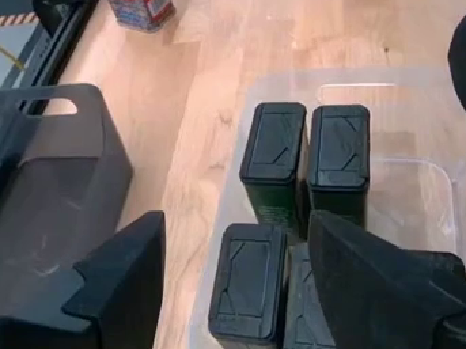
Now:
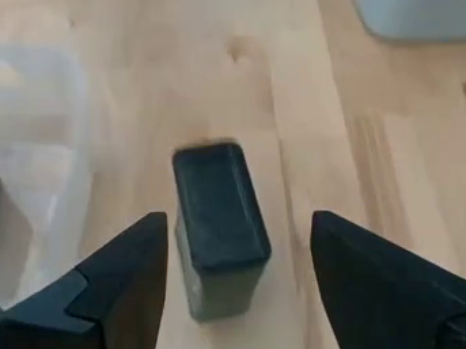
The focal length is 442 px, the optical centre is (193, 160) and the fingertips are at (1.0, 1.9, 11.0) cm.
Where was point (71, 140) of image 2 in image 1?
[419, 154]
